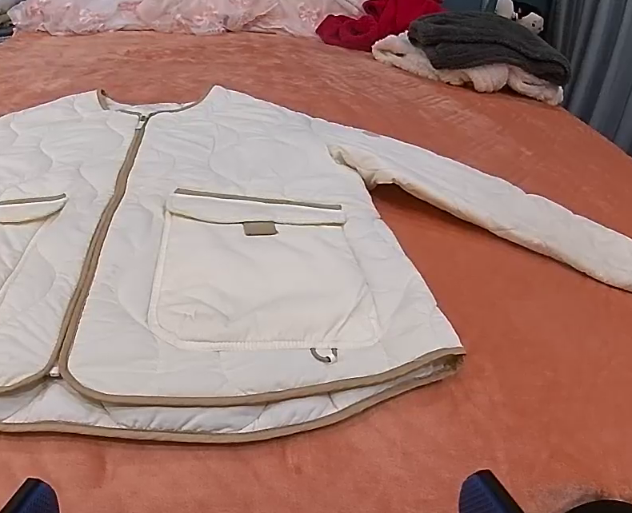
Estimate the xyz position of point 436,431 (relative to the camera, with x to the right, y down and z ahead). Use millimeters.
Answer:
(77, 106, 286)

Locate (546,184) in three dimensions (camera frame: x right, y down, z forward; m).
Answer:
(0.367, -0.124, 0.722)

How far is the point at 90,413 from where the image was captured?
240mm

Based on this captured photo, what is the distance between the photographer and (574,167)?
2.799 ft

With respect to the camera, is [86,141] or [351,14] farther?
[351,14]

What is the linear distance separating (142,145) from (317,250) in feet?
0.93

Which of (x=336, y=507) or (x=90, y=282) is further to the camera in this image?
(x=90, y=282)

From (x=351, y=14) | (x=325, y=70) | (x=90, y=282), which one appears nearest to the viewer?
(x=90, y=282)

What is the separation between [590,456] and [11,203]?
0.53 metres

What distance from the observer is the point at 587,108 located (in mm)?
1820

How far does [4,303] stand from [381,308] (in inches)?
10.40

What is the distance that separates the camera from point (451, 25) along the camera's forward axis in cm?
116.2

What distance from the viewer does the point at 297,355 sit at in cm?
29.6

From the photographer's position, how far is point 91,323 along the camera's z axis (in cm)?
28.7

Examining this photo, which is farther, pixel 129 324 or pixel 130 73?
pixel 130 73

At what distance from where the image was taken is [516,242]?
50.8 cm

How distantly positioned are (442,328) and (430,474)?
3.98 inches

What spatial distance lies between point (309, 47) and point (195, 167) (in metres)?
0.95

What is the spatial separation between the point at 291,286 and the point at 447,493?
0.17m

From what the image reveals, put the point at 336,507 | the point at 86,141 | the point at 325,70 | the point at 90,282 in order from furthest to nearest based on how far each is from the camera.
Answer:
the point at 325,70 > the point at 86,141 > the point at 90,282 > the point at 336,507

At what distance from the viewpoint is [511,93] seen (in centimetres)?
129.2

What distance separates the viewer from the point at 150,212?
0.41 meters

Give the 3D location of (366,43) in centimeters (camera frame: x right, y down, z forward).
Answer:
(16.4, -64.0, 137.6)
